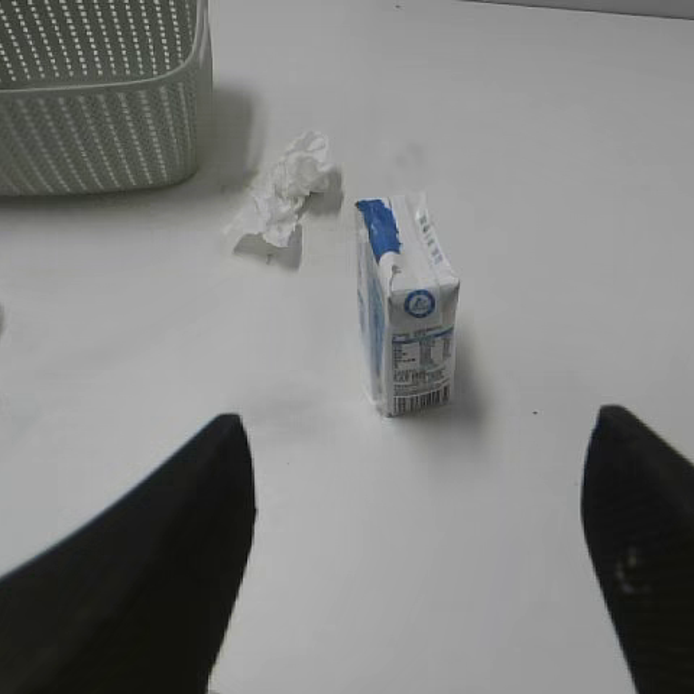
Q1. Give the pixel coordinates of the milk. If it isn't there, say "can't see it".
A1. x=405, y=313

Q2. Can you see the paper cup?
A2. no

